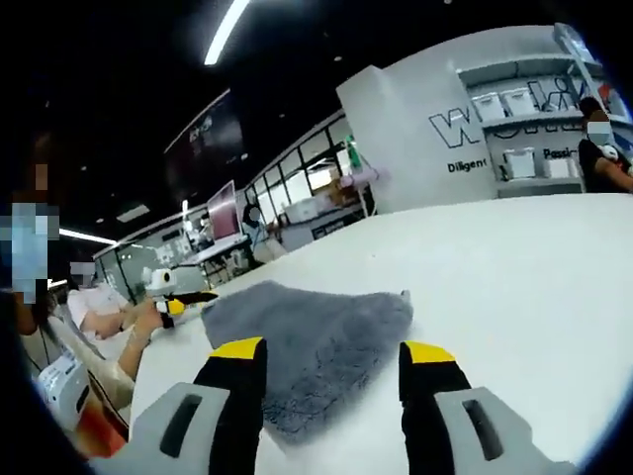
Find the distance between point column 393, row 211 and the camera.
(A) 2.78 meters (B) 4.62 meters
A
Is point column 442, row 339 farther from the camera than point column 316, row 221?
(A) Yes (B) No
B
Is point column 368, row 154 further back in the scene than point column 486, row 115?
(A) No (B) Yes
B
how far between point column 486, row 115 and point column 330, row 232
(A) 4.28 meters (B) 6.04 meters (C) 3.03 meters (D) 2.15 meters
D
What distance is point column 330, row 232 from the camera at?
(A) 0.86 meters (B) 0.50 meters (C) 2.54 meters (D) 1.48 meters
C
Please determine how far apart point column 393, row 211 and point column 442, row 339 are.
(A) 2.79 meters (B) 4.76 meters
A
